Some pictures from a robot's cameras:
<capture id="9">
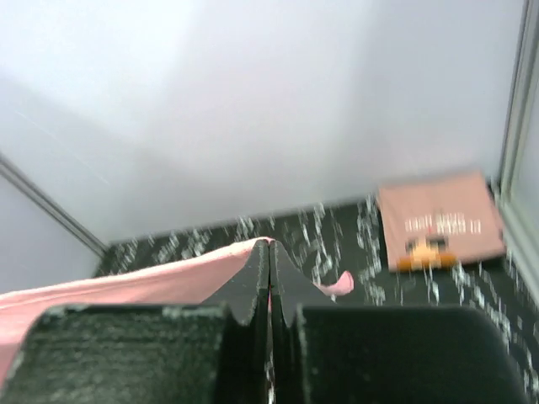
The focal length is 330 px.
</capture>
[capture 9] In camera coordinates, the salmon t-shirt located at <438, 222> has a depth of 686 mm.
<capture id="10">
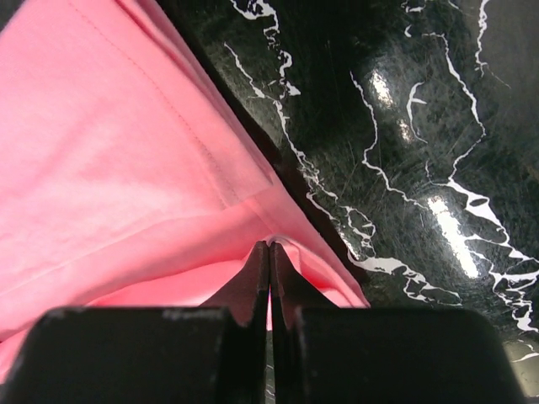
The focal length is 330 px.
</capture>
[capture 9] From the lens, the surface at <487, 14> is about 533 mm away.
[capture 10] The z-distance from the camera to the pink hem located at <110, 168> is 164 mm.
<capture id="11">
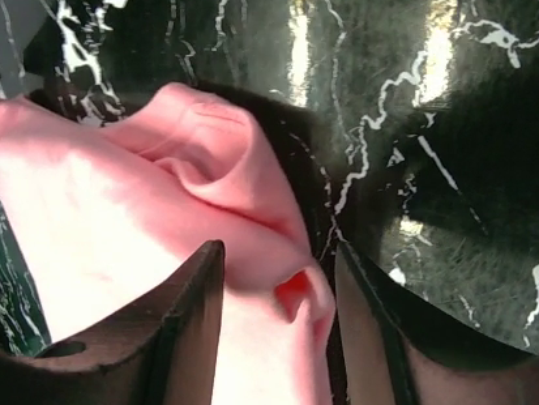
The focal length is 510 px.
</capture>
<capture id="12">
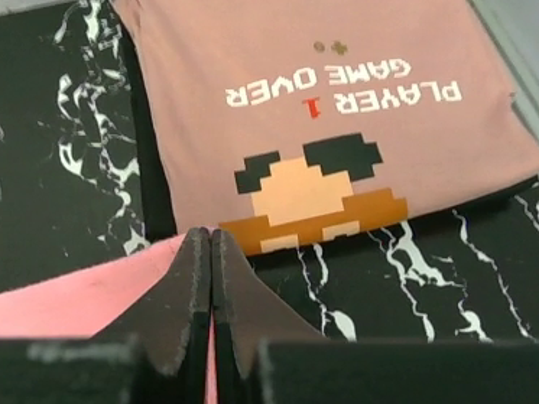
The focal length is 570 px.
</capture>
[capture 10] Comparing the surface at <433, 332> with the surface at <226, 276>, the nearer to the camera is the surface at <433, 332>.
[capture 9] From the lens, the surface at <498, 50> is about 569 mm away.
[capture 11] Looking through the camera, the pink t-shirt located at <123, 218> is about 190 mm away.
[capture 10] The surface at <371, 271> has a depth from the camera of 202 mm.
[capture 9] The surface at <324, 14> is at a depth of 556 mm.
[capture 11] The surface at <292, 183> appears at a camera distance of 177 mm.
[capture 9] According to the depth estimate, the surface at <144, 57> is 636 mm from the camera.
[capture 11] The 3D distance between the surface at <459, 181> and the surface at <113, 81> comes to 153 mm.
